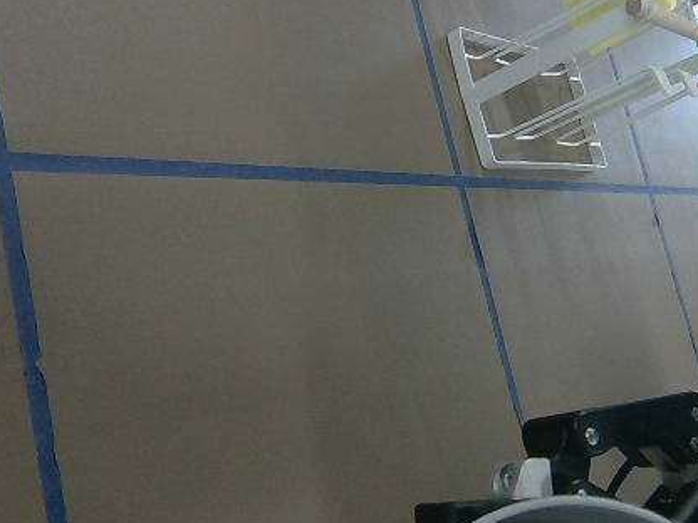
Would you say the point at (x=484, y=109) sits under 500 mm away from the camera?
No
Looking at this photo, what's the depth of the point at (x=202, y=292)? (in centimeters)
45.1 cm
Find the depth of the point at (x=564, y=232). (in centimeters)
78.1 cm
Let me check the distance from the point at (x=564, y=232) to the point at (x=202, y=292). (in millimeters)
448 mm
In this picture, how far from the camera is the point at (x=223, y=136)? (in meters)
0.496 m
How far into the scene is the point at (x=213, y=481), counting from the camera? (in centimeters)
42.3 cm
